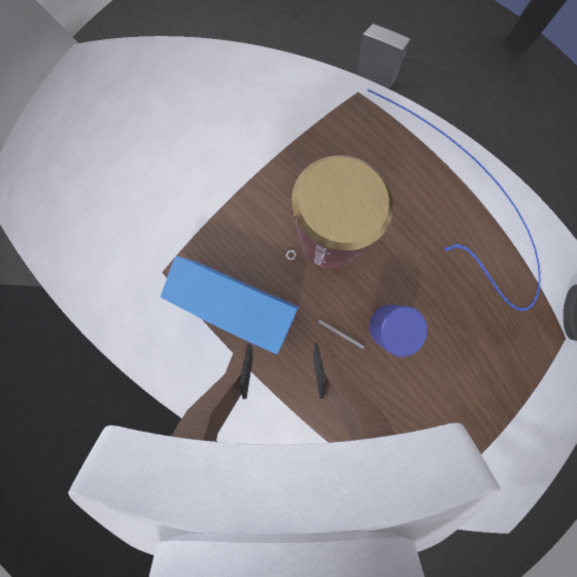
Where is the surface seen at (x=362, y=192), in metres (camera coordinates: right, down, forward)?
(0.046, -0.060, 0.154)

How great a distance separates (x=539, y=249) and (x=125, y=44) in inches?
33.81

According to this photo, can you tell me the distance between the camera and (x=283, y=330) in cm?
23.1

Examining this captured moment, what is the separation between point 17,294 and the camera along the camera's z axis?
605 mm

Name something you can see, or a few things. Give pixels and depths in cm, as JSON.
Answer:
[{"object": "cylinder", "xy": [399, 329], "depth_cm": 22.0}, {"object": "can", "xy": [340, 209], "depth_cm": 15.5}, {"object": "block", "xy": [229, 303], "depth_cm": 23.6}]

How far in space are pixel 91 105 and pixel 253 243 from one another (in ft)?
1.484

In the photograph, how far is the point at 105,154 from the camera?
0.307 meters

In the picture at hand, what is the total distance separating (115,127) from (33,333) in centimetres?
69.2

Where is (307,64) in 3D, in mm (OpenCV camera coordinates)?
(27, -322, 285)

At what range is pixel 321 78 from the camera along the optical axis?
0.927 feet

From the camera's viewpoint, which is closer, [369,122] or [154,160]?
[369,122]

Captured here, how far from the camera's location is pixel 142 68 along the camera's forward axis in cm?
31.0

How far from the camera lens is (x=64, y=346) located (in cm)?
61.6

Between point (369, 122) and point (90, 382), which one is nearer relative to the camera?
point (369, 122)

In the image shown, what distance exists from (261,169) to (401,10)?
8.391 ft

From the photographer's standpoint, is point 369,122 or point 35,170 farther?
point 35,170

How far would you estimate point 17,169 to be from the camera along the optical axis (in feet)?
1.105

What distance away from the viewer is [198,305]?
0.238m
